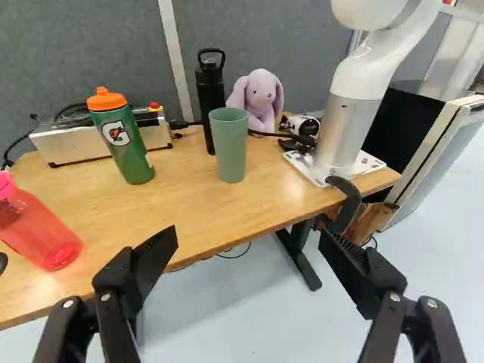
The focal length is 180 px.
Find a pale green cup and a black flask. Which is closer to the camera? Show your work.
Pale green cup: pixel (229, 122), depth ≈ 35.9 cm
Black flask: pixel (209, 77), depth ≈ 42.8 cm
Compare the depths: 35.9 < 42.8
Closer to the camera: pale green cup
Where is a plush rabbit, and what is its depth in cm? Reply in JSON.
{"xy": [258, 94], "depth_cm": 59.6}
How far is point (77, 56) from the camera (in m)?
0.532
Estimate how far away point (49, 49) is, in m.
0.494
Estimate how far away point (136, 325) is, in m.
0.752
